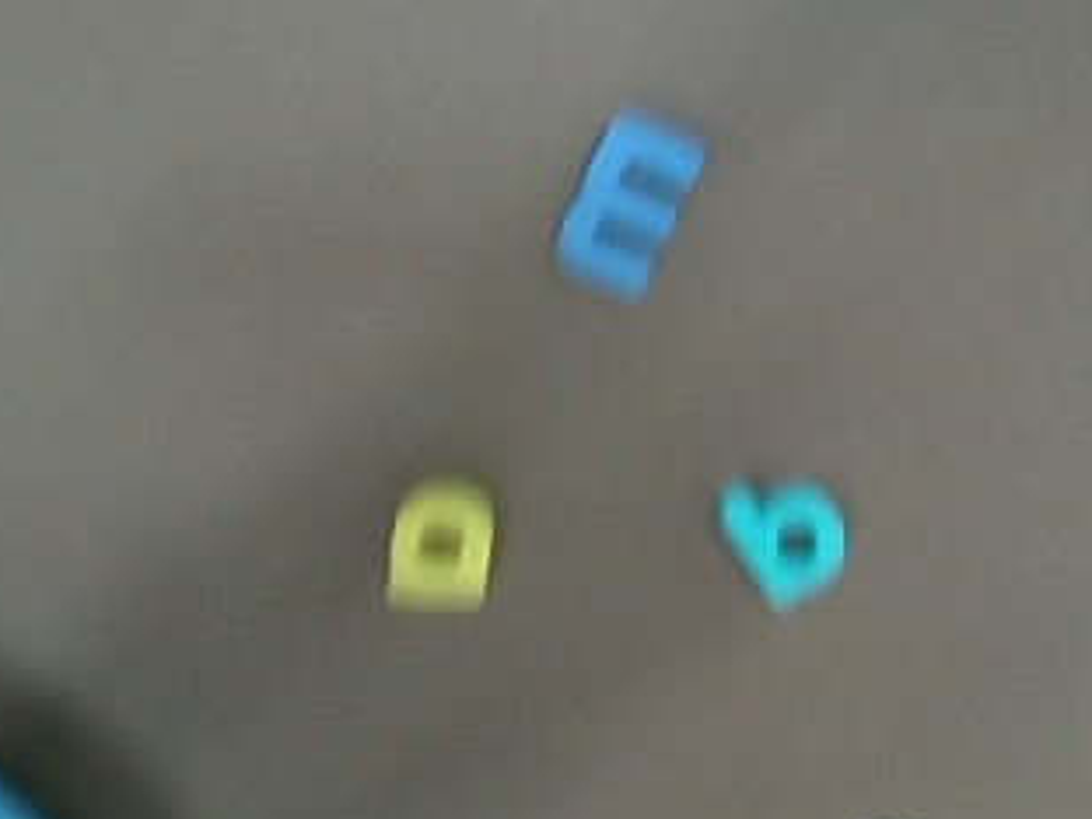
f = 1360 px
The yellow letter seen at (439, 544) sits 0.337 m from the camera.
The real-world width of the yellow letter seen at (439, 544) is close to 0.026 m.
